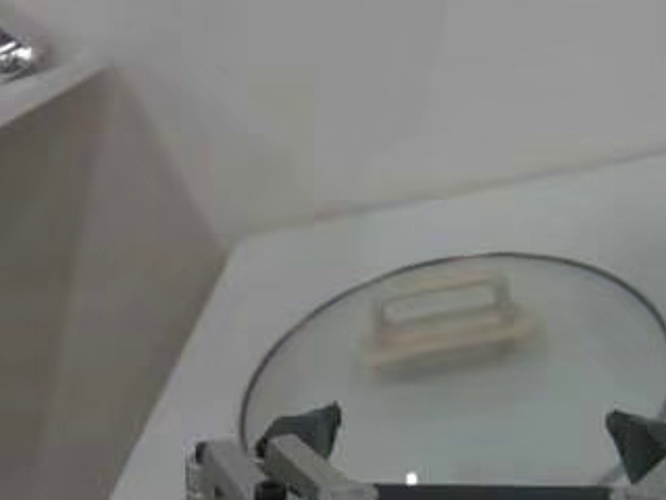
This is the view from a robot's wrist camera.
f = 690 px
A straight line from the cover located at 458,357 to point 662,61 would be 37.8 cm long.
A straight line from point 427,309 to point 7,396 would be 63.0 cm long.
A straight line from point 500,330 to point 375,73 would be 32.5 cm long.
